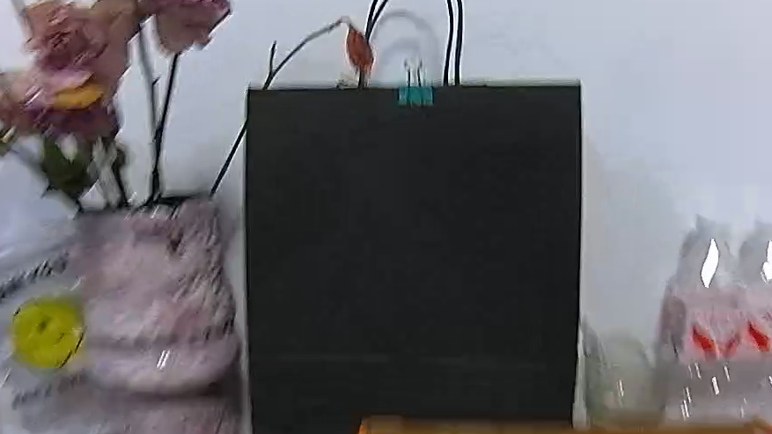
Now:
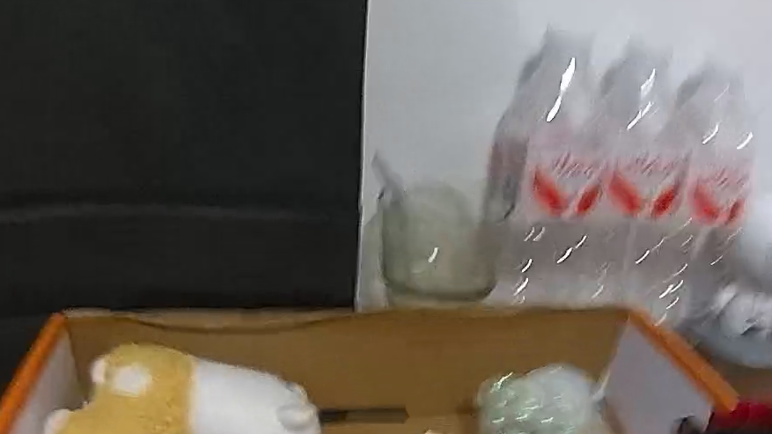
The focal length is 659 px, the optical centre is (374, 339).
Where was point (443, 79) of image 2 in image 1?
[625, 256]
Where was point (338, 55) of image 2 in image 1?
[562, 253]
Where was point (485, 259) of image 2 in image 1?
[659, 391]
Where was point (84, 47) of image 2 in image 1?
[387, 241]
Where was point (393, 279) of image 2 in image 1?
[593, 407]
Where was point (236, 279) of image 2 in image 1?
[490, 406]
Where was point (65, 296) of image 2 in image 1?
[365, 414]
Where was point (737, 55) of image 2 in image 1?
out of view
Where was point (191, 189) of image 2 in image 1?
[462, 343]
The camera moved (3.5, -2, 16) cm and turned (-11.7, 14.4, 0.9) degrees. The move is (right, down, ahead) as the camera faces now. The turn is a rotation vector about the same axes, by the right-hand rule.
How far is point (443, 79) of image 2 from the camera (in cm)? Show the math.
Same point in image 1: (625, 256)
Lens distortion: too large to triangulate
Depth by eye ≈ 41.8 cm
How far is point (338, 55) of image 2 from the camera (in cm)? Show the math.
Same point in image 1: (562, 253)
Lens distortion: too large to triangulate
Depth by eye ≈ 29.4 cm
